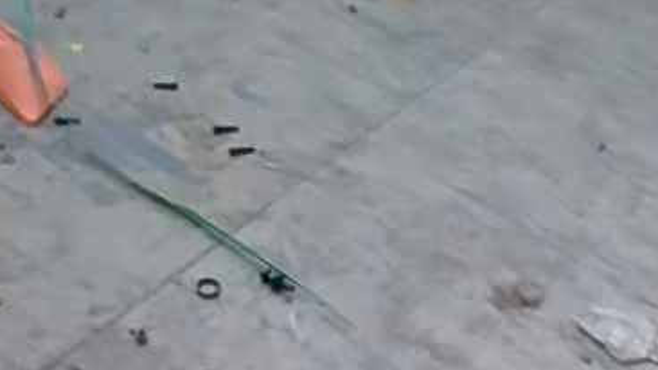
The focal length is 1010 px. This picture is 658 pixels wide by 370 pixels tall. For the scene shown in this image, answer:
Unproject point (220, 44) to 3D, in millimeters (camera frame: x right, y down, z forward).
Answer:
(-167, -217, 1563)

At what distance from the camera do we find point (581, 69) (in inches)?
64.03

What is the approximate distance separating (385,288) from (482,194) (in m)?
0.230

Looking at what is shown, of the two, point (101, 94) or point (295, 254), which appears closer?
point (295, 254)

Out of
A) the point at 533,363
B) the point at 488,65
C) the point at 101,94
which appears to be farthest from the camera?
the point at 488,65

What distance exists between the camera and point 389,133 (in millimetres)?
1451

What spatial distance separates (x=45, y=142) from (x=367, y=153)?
439mm

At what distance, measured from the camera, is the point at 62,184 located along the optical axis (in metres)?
1.310

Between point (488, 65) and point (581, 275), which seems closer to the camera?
point (581, 275)

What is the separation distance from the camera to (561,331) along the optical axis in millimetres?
1153

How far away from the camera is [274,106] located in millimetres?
1457

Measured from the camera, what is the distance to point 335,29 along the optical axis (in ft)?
5.382

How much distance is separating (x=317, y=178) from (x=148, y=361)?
384 millimetres

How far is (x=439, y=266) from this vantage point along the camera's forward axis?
1.223 meters

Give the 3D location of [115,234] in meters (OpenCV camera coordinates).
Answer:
(-0.262, 0.061, 1.233)

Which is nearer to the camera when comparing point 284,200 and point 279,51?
point 284,200

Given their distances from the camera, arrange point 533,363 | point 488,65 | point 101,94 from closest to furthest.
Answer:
point 533,363 < point 101,94 < point 488,65

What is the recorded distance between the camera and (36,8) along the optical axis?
1573 mm

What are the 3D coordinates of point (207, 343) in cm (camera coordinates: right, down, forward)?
(-13.2, 17.3, 109.2)

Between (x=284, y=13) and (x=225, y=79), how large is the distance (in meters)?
0.217

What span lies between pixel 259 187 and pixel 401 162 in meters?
0.207

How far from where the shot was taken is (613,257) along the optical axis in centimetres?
127.9

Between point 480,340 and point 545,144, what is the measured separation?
1.291ft
